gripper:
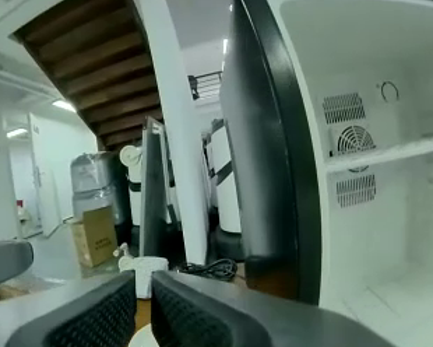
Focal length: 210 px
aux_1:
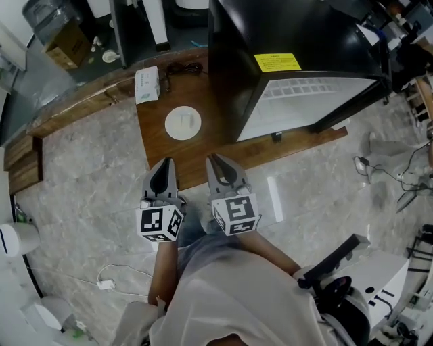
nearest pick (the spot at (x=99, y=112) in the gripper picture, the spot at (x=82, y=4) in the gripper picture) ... the spot at (x=82, y=4) in the gripper picture
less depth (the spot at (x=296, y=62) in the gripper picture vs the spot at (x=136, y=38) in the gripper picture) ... the spot at (x=296, y=62) in the gripper picture
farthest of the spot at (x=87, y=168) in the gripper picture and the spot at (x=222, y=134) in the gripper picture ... the spot at (x=87, y=168) in the gripper picture
